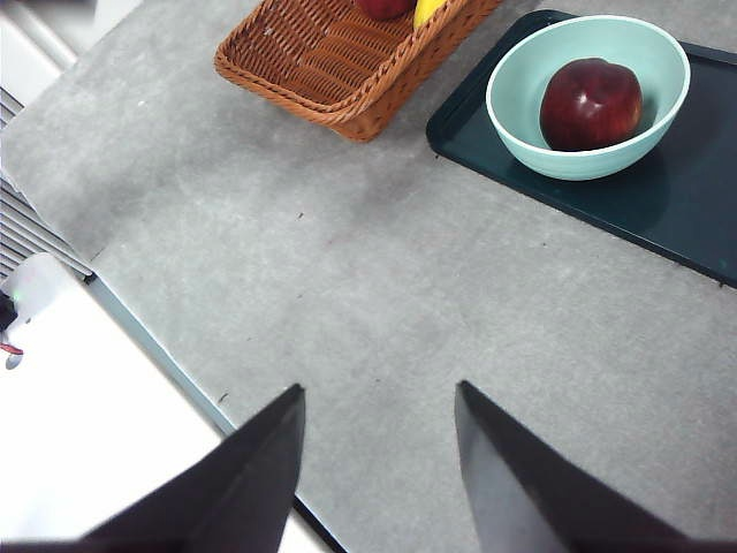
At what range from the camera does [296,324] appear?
0.385m

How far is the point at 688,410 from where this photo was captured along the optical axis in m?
0.278

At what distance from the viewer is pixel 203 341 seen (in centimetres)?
40.6

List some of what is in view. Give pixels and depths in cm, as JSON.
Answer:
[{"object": "plum", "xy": [591, 103], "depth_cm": 32.3}]

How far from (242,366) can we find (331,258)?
105mm

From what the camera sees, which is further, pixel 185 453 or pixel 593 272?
pixel 185 453

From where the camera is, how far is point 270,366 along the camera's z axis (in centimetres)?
37.5

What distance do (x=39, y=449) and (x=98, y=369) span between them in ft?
0.237

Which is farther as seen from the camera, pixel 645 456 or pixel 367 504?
pixel 367 504

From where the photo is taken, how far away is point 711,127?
0.350 m

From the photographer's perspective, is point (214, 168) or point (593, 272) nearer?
point (593, 272)

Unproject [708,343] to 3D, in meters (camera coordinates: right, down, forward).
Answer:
(0.184, 0.038, 0.289)

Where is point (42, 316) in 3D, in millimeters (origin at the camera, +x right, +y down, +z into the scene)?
(-309, 38, 480)

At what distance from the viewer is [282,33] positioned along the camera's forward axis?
0.513 m

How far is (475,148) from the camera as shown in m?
0.407

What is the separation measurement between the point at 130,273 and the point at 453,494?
0.342 metres

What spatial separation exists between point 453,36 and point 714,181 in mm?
241

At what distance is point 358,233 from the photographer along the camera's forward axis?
407 millimetres
